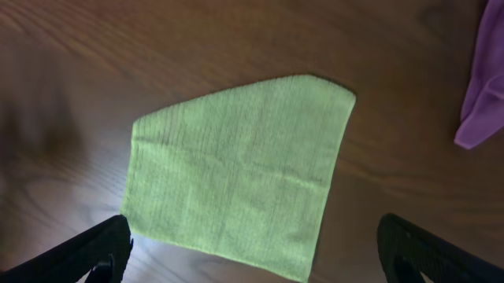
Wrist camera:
**With 600 mm more along my pointing direction, would I still be short of the purple cloth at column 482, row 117?**
Nope.

**Looking at the gripper, is the purple cloth off to its left or its right?**
Right.

